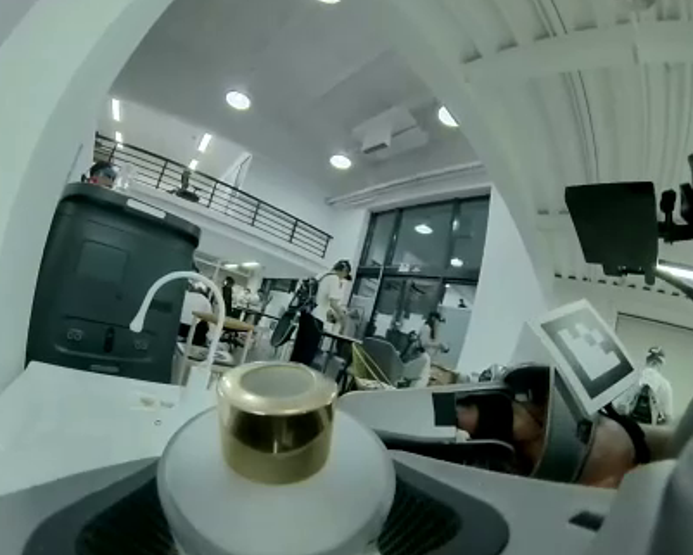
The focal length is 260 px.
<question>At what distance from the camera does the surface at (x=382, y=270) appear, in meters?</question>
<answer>6.490 m</answer>
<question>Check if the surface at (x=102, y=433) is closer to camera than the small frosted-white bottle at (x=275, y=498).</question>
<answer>no</answer>
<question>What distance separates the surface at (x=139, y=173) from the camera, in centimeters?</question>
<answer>404.6 cm</answer>
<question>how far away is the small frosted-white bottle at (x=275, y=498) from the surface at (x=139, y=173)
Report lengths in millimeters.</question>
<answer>5997 mm</answer>
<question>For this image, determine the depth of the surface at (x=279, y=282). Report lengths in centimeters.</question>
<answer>671.2 cm</answer>
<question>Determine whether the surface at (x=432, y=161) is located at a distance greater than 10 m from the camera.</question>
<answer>no</answer>
